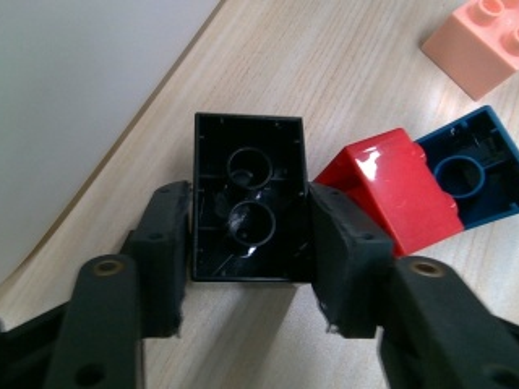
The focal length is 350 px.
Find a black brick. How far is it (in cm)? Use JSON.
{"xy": [247, 195], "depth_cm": 9.1}
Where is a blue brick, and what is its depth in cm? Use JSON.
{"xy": [479, 166], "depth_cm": 10.2}
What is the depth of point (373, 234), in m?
0.067
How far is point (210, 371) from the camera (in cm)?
10.1
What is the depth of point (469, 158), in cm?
10.5
